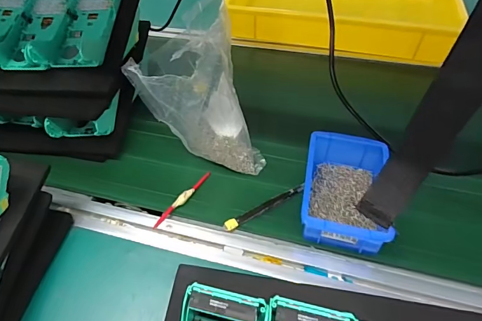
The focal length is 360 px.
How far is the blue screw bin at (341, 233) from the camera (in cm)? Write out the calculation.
Edges: (348, 135), (348, 249)
Physical span ≈ 14.8 cm
Apparent span = 249 − 135 = 114 px
Distance from the camera = focal length × physical span ÷ apparent span = 360 × 14.8 ÷ 114 = 46.7 cm
